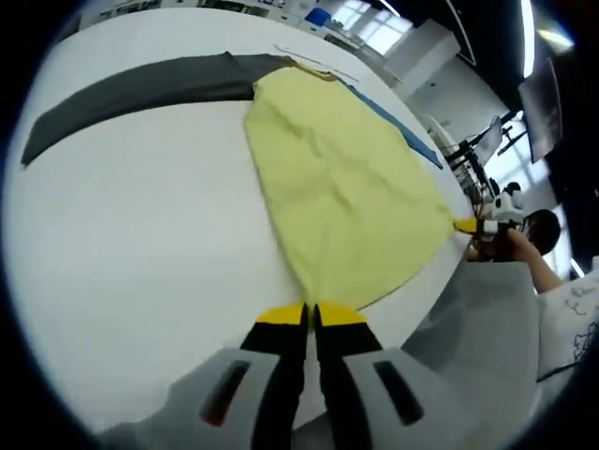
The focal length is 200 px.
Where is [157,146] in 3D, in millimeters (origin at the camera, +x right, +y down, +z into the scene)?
(-121, -59, 117)

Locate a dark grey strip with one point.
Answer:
(140, 89)

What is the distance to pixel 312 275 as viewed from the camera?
13.9cm

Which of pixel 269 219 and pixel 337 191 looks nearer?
pixel 269 219

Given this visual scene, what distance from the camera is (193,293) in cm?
9.6

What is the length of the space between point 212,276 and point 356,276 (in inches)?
4.45

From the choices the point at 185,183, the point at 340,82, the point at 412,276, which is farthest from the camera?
the point at 340,82

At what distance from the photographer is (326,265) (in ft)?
0.489

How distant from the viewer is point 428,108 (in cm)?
379.7

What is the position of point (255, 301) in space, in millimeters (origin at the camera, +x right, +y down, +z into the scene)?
(-33, 51, 114)

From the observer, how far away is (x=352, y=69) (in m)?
0.575

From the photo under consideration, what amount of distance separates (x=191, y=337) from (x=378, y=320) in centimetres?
15.1

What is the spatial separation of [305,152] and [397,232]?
0.140 m

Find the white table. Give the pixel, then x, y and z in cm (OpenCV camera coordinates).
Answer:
[140,243], at (-10.4, 1.4, 8.9)

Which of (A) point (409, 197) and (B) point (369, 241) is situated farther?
(A) point (409, 197)

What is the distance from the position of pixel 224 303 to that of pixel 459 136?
544.8cm

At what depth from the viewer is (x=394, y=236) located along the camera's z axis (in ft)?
0.698

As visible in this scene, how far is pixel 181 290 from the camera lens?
0.305ft

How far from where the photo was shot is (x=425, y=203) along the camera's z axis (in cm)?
30.3
